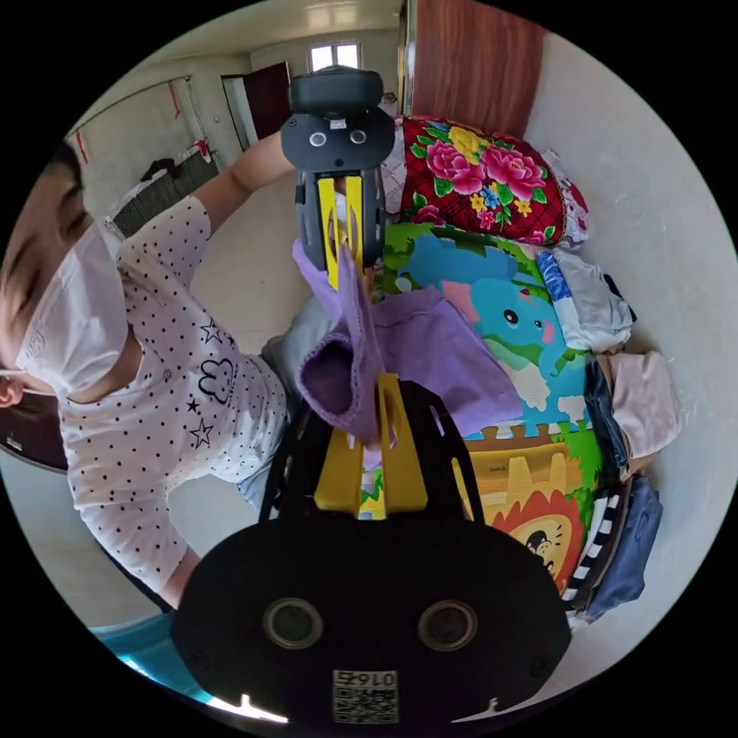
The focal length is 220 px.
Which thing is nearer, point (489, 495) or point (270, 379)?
point (489, 495)

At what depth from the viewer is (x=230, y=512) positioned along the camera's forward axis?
3.556 feet

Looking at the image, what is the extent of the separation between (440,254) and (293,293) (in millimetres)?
1123

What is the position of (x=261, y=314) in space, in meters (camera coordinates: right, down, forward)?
(-0.744, -0.438, 1.401)

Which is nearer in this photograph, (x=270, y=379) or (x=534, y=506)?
(x=534, y=506)

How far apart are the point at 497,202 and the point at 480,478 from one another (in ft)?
3.170

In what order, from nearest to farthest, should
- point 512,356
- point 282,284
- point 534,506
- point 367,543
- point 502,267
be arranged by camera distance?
point 367,543, point 534,506, point 512,356, point 502,267, point 282,284

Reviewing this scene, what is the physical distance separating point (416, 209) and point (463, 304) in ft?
1.356

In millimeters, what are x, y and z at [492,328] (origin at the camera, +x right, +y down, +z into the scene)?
(359, -135, 552)

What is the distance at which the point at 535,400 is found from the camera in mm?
476

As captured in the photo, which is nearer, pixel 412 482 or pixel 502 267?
pixel 412 482

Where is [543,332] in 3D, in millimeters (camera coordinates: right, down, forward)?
(567, -139, 551)

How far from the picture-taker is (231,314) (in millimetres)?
1419

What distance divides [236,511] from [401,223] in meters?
1.790

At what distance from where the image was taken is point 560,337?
0.544 m

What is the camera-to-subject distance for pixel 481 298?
590 mm

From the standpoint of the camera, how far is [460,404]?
383 millimetres

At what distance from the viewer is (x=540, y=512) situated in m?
0.367

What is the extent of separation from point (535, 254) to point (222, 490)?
214.9cm

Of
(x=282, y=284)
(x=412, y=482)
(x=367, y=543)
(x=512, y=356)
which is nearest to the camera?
(x=367, y=543)

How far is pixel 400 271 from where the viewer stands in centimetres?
63.2

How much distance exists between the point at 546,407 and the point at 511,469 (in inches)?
8.13

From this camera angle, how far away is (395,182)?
60.2 cm
